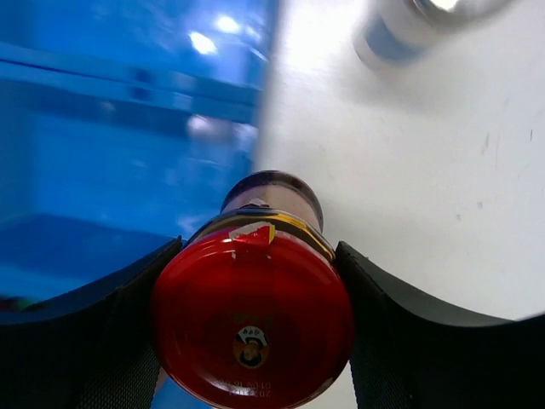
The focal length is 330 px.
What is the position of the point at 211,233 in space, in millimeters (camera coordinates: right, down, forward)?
(-19, 7, 103)

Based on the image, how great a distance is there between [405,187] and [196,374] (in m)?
0.265

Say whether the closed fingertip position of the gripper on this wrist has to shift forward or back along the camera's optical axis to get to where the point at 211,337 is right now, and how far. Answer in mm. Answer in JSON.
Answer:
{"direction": "back", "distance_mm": 46}

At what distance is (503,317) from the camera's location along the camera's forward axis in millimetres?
338

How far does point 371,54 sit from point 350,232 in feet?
0.522

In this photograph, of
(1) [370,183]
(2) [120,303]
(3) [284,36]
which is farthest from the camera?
(1) [370,183]

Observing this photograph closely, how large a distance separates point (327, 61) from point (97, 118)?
219mm

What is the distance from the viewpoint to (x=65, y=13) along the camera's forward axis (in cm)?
29.3

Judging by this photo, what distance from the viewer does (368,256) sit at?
1.088 feet

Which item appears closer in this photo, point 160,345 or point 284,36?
point 160,345

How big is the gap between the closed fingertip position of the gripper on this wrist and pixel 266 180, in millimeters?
37

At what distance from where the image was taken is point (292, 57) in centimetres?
29.1

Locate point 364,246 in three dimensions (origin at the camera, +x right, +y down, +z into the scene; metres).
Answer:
(0.090, 0.037, 0.329)

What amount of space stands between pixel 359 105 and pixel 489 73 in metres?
0.111

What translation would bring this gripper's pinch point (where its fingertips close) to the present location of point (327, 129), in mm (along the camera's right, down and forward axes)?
(56, -89, 155)

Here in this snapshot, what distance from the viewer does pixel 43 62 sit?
0.199 metres

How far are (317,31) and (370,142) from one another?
107 millimetres

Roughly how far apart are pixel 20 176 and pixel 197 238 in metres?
0.313

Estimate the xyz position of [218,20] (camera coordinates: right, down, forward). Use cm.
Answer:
(-4.7, -16.3, 28.6)

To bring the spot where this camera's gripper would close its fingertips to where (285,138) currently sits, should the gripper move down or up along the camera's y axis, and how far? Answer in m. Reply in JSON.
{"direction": "up", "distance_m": 0.082}

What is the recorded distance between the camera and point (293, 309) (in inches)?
3.88

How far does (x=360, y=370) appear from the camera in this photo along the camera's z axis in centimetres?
10.7

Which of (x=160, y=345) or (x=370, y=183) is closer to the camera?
(x=160, y=345)

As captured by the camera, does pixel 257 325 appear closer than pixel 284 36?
Yes

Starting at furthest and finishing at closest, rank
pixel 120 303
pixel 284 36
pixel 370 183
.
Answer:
pixel 370 183 > pixel 284 36 > pixel 120 303

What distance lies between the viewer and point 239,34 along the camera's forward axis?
0.288m

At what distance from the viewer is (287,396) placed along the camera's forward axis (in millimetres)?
106
